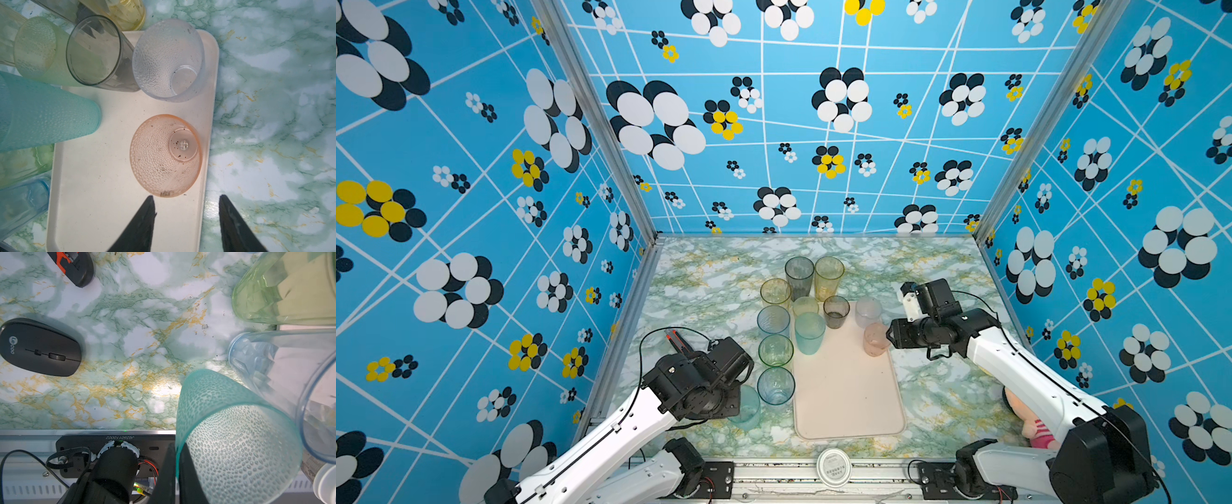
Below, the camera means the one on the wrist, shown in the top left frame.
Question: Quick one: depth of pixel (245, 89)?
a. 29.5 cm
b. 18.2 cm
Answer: b

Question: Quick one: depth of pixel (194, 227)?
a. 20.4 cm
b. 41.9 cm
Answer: a

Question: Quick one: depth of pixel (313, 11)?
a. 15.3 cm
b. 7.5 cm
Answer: a

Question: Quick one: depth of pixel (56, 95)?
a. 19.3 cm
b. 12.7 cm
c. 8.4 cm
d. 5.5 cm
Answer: a

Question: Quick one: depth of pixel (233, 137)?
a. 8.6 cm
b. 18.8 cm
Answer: b

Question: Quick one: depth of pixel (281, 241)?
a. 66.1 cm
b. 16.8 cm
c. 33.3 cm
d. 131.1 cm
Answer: b

